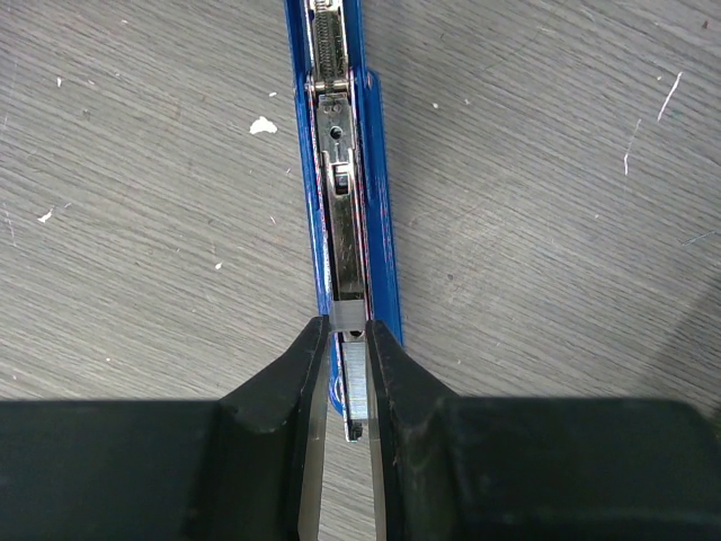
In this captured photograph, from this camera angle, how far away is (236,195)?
185 mm

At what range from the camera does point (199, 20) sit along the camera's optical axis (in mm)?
164

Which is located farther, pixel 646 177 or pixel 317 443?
pixel 646 177

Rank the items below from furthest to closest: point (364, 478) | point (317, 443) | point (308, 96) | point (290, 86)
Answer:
point (364, 478)
point (290, 86)
point (308, 96)
point (317, 443)

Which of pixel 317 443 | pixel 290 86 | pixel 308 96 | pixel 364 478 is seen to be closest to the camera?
pixel 317 443

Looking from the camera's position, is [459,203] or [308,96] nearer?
[308,96]

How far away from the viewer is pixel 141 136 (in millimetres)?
179

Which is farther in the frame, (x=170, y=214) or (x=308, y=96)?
(x=170, y=214)

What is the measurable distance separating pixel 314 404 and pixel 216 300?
0.127 m

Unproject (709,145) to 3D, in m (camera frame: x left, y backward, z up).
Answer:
(-0.135, -0.167, 0.049)

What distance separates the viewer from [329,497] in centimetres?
23.4

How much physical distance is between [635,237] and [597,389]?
0.238 feet

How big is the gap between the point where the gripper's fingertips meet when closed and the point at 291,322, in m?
0.059

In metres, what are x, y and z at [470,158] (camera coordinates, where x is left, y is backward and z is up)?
(-0.046, -0.174, 0.046)

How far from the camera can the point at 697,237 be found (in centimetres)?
17.8

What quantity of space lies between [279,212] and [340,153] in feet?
0.161

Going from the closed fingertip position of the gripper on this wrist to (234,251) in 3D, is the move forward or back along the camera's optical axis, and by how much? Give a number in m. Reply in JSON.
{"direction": "forward", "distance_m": 0.043}

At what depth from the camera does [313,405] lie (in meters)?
0.084

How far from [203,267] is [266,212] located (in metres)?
0.039

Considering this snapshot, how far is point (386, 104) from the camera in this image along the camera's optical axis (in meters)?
0.169

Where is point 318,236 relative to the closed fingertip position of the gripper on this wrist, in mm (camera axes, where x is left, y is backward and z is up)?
(11, -18, 33)

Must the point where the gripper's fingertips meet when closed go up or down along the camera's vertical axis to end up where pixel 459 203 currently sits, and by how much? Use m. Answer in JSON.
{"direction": "up", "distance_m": 0.047}

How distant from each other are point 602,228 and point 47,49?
0.231 m

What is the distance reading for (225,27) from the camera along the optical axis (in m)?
0.164

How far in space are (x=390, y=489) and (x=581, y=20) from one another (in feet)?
0.563

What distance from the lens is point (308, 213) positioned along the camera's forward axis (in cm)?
17.8

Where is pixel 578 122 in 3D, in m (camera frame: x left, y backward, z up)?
(-0.085, -0.167, 0.058)
